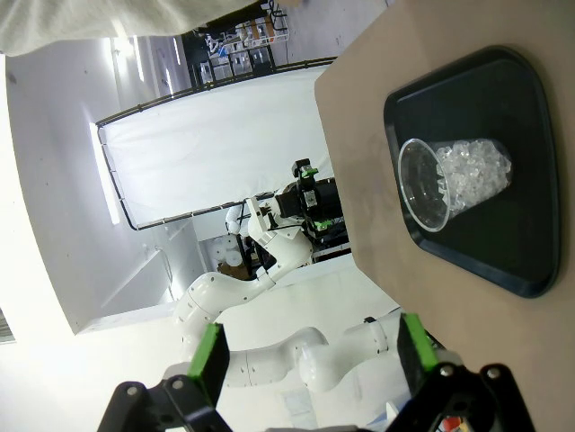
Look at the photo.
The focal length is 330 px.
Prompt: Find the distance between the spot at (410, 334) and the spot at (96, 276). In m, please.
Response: About 2.84 meters, straight-line.

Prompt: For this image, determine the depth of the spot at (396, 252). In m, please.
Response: That's 0.83 meters.

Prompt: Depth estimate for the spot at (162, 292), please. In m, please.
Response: It's 3.58 meters away.

